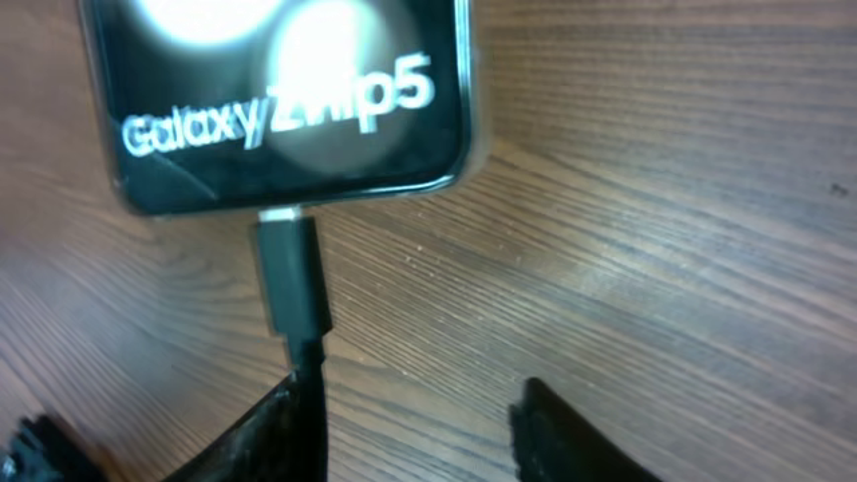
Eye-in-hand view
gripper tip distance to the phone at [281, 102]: 66 millimeters.
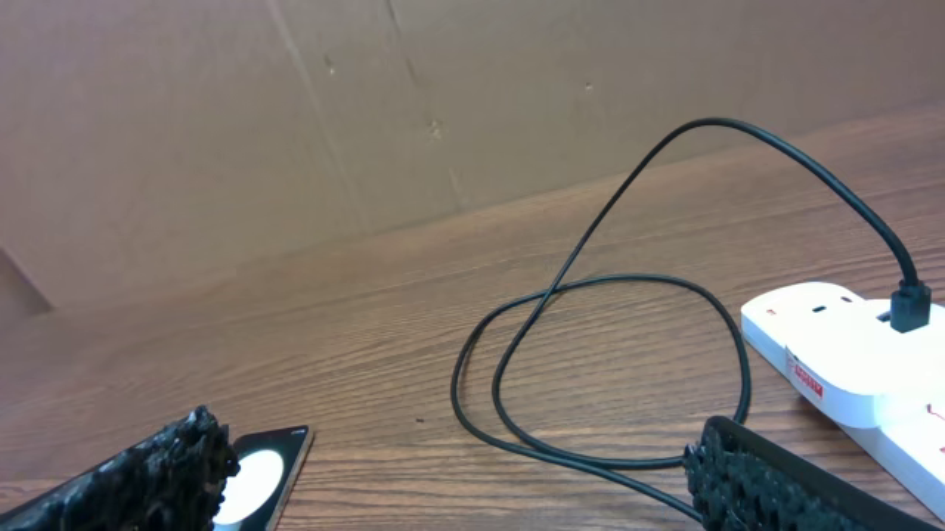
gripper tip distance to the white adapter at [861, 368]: 214 millimeters.
